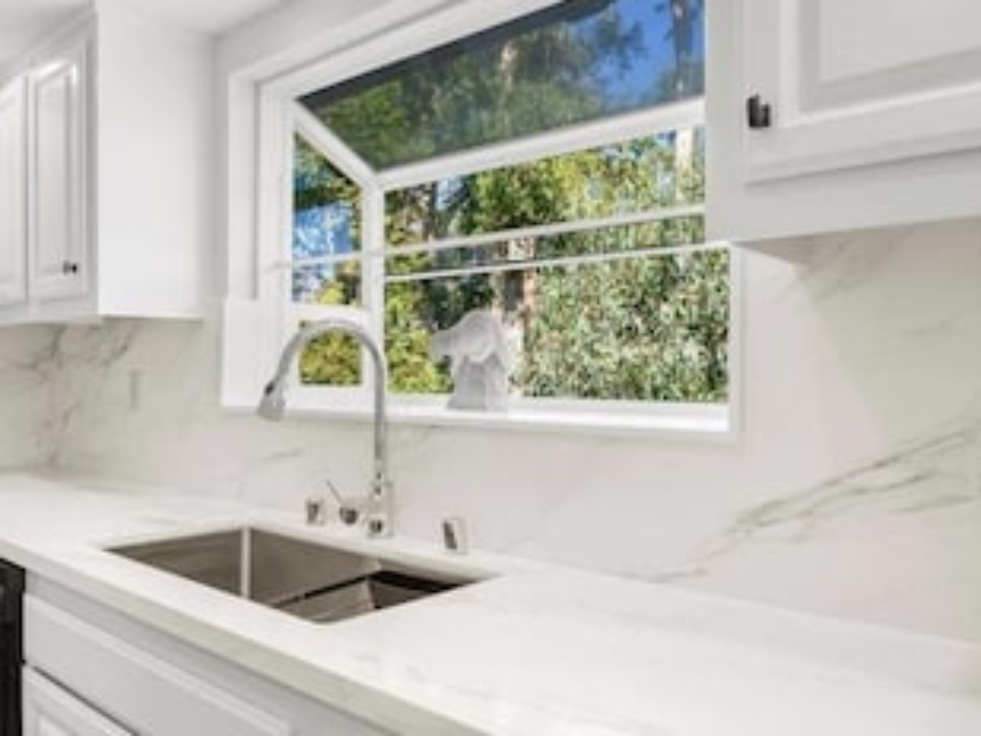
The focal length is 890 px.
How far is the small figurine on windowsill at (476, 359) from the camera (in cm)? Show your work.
Edges: (480, 307), (480, 411)
True span ≈ 21.5 cm
Span in the image = 411 - 307 = 104 px
Distance = focal length · true span / span in the image = 890 · 21.5 / 104 = 184.0 cm
